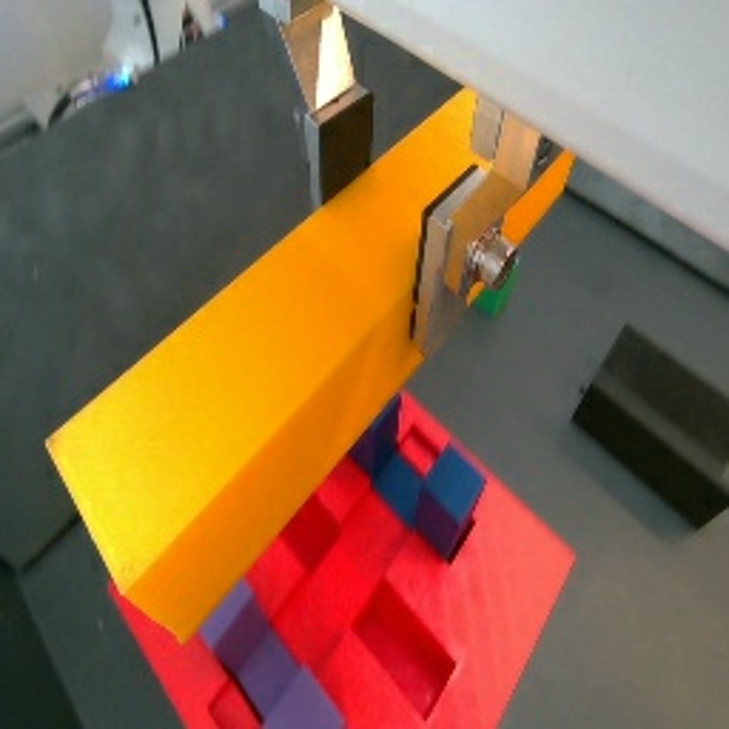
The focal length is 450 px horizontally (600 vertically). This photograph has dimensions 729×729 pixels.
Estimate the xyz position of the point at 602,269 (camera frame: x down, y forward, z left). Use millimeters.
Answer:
(-85, 508, -283)

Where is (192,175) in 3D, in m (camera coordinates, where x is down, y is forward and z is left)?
(-0.134, 0.412, 0.152)

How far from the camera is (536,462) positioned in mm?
400

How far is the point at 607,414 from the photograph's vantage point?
38.3 cm

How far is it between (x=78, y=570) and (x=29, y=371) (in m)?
0.126

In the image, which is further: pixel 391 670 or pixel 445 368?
pixel 445 368

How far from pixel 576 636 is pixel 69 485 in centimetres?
35.4

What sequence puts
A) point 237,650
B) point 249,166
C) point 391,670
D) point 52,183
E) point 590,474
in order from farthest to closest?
point 249,166 → point 590,474 → point 52,183 → point 391,670 → point 237,650

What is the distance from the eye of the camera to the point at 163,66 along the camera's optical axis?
0.395m

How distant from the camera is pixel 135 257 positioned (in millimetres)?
388

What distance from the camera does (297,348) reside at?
12.7 cm

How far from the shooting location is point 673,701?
1.037 ft

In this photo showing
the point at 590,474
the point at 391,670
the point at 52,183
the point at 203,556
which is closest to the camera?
the point at 203,556

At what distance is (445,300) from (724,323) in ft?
1.634

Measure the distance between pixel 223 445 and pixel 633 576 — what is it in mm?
370

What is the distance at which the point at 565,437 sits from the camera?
411mm

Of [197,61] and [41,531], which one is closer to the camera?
[41,531]

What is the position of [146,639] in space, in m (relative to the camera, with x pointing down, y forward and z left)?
(0.131, 0.284, 0.134)

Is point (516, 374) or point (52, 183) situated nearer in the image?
point (52, 183)

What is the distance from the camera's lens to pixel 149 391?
4.70 inches

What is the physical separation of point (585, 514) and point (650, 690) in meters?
0.102

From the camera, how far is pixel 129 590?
9.7 centimetres

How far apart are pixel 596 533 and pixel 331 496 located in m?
0.226
